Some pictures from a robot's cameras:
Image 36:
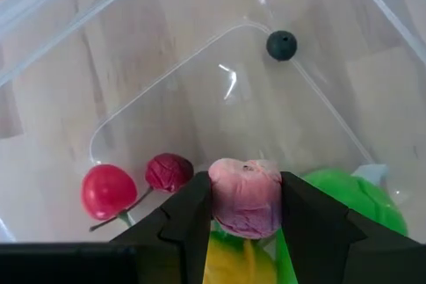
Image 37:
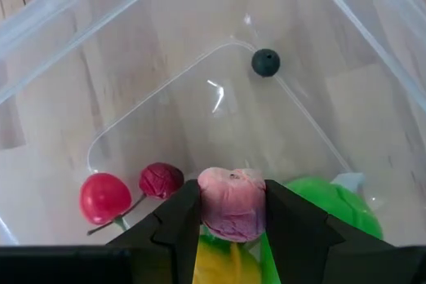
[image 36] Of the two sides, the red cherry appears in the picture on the left.
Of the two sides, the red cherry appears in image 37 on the left.
